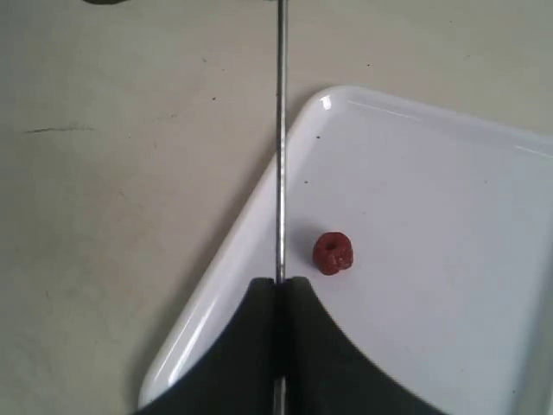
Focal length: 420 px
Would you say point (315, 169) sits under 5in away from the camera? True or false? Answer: False
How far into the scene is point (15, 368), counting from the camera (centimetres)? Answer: ~26.5cm
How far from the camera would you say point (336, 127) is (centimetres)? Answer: ~30.4cm
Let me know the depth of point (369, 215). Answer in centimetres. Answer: ~26.9cm
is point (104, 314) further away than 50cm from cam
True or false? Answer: False
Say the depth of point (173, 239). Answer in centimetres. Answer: ~28.8cm
